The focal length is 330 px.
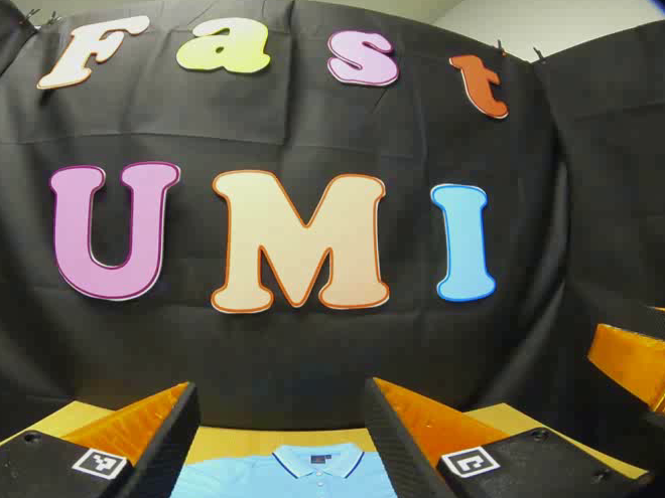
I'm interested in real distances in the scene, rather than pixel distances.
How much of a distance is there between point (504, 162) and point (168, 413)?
32.94 inches

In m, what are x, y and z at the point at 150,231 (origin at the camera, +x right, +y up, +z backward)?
(-0.332, 0.036, -0.523)

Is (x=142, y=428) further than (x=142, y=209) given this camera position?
No

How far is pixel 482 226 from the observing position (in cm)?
66.5

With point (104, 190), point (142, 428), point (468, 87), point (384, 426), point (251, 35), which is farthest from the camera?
point (468, 87)

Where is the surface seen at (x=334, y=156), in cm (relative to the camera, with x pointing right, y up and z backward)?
(0.7, 21.5, -63.5)

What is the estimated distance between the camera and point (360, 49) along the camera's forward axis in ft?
2.34

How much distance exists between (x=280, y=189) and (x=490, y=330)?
57.9cm

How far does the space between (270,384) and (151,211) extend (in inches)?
17.33

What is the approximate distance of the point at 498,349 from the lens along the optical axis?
669mm

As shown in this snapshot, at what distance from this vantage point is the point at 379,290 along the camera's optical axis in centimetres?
60.9

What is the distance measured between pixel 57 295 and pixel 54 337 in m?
0.11

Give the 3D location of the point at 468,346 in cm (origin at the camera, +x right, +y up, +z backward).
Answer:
(30.9, -24.4, -64.8)

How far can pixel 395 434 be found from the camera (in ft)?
0.32

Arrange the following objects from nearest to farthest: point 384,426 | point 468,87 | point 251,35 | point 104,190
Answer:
point 384,426 < point 104,190 < point 251,35 < point 468,87

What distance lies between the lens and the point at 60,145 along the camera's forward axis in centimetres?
50.1

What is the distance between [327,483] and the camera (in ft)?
1.25

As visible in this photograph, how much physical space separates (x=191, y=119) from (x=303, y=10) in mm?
558

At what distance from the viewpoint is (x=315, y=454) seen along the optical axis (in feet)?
1.56

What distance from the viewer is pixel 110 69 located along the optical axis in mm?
553

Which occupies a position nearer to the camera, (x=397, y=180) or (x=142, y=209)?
(x=142, y=209)

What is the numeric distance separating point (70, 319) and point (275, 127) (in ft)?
2.08

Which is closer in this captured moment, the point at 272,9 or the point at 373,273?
the point at 373,273
